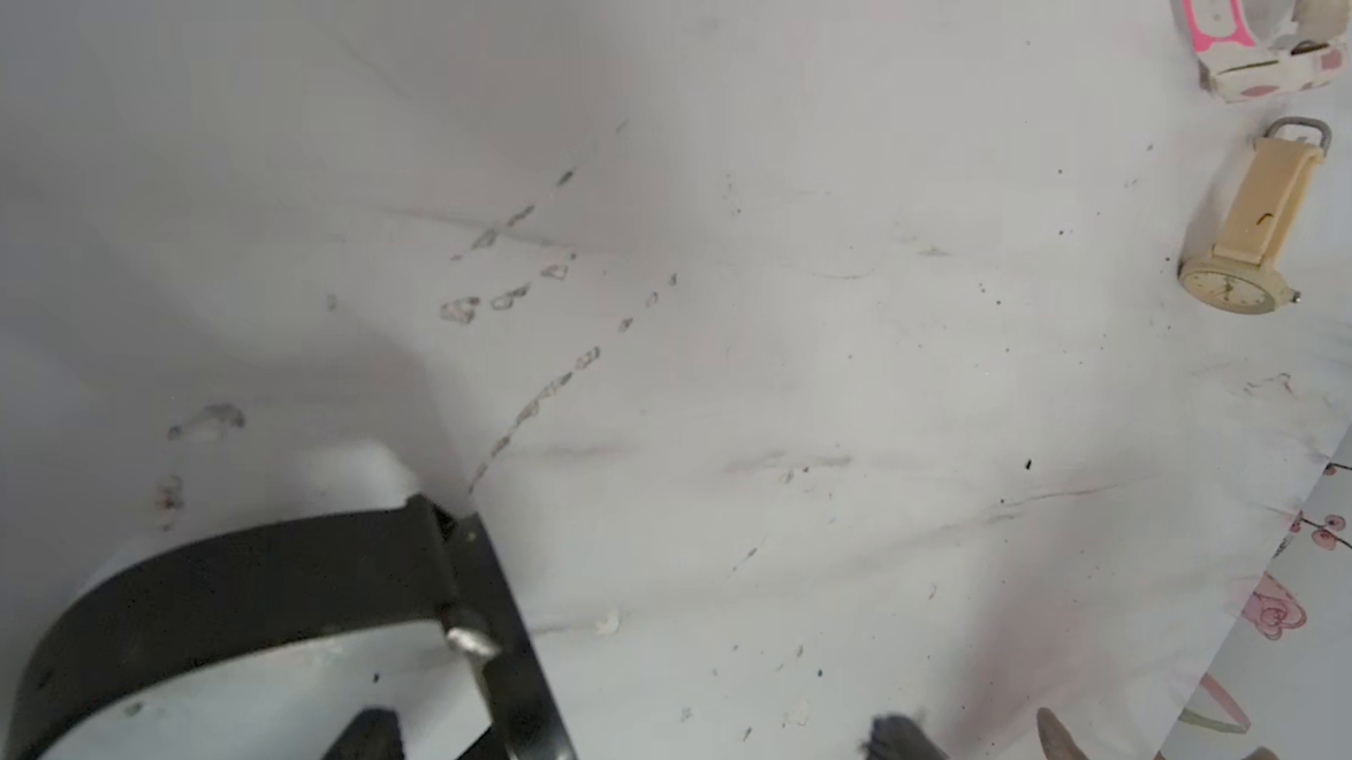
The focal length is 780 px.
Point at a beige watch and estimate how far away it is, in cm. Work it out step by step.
Position in the image: (1235, 279)
Opposite edges: (1233, 311), (1271, 123)
Size in the image = sqrt((1271 - 1233)**2 + (311 - 123)**2) = 192 px
True size ~ 7.1 cm
Distance = focal length * true size / size in the image = 780 * 7.1 / 192 = 28.8 cm
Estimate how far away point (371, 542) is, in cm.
10.0
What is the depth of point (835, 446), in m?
0.179
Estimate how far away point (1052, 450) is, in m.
0.263
